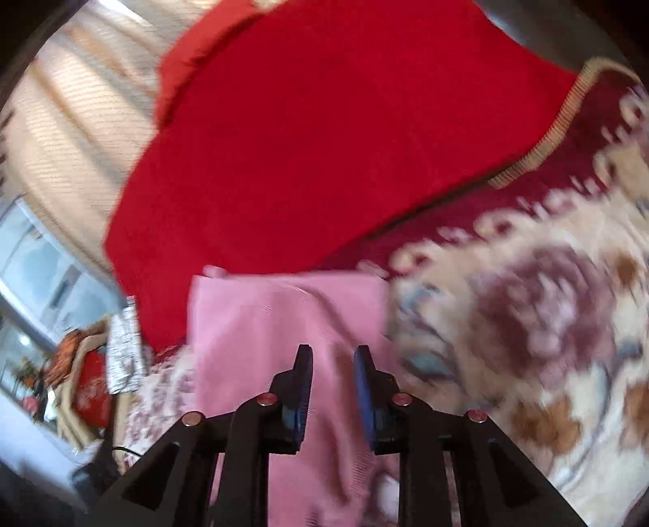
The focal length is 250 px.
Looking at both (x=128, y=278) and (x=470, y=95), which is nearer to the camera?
(x=470, y=95)

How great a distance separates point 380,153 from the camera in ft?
0.98

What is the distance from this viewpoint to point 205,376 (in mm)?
167

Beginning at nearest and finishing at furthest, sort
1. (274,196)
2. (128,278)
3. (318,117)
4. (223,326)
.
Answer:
(223,326) < (318,117) < (274,196) < (128,278)

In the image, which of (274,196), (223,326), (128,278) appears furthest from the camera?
(128,278)

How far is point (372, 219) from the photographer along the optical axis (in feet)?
1.10

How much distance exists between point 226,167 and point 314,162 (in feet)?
0.61

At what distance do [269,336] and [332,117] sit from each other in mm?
320

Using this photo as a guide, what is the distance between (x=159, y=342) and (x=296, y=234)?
0.67 m

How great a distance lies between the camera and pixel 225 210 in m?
0.43

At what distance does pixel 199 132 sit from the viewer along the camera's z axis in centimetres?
39.8

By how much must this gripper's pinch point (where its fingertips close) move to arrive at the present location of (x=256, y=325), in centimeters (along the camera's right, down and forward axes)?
(-5.4, -0.6, 4.5)

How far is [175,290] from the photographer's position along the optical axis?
565 millimetres

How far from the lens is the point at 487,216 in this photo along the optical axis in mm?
217

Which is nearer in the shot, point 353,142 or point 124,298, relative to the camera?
point 353,142

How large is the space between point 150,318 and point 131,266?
0.19 metres

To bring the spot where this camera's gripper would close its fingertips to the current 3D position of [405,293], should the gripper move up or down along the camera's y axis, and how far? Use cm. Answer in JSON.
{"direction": "up", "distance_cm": 2.8}

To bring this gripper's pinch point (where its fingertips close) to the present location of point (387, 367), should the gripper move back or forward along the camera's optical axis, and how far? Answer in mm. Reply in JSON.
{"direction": "forward", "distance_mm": 56}

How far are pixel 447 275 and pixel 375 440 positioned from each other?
183 millimetres

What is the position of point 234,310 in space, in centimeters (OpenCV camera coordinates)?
(-7.5, 2.1, 18.7)

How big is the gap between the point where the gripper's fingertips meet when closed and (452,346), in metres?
0.10

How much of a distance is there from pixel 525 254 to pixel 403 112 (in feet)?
0.79

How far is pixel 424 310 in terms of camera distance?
202 millimetres

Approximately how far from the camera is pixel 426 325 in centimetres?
19.2

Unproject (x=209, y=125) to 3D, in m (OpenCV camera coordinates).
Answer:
(-0.243, -0.322, 0.384)

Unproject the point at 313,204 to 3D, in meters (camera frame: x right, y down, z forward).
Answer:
(-0.023, -0.122, 0.364)

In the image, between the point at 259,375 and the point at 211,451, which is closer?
the point at 211,451
